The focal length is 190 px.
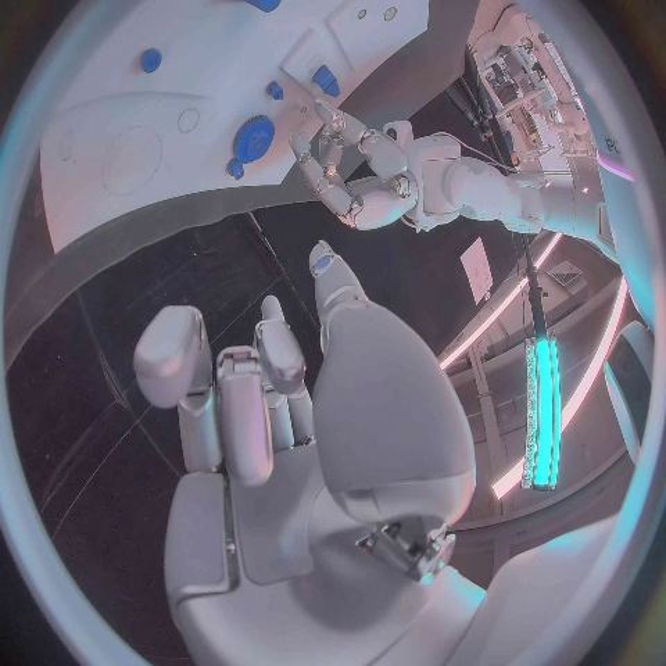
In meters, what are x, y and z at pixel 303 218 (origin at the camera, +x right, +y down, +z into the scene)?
(-0.117, -0.445, 0.855)

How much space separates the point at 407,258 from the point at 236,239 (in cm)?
86.0

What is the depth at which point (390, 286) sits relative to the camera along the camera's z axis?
0.966 meters

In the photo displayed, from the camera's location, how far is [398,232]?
87.1 cm

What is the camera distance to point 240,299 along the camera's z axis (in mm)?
760

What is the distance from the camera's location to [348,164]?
0.579m

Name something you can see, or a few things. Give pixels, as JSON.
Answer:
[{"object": "board", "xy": [125, 97]}]

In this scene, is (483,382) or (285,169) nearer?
(285,169)

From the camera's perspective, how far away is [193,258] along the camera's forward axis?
62.6 cm

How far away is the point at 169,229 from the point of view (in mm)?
202

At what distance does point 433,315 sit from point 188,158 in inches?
45.92

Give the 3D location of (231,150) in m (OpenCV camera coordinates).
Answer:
(-0.126, -0.191, 0.184)

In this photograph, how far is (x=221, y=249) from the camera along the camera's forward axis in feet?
2.374

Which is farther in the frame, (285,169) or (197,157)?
(285,169)

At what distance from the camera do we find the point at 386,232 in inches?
34.20

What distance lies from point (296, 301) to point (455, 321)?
3.167ft

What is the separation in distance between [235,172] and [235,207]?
108 mm
